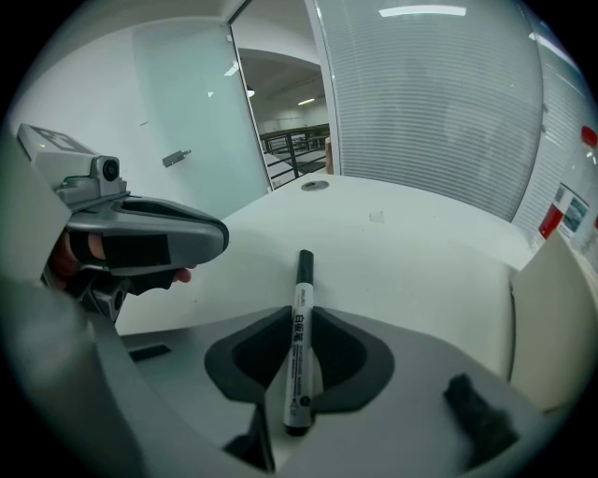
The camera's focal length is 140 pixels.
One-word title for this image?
Gripping
More than 7 centimeters between the camera and the spot at (338, 243)? Reply YES or NO.
YES
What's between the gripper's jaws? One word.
Marker
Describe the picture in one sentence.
A fisheye view shows a gripper with dark jaws around a black-capped whiteboard marker above a white table, with another gripper device held by a hand on the left and glass partitions behind.
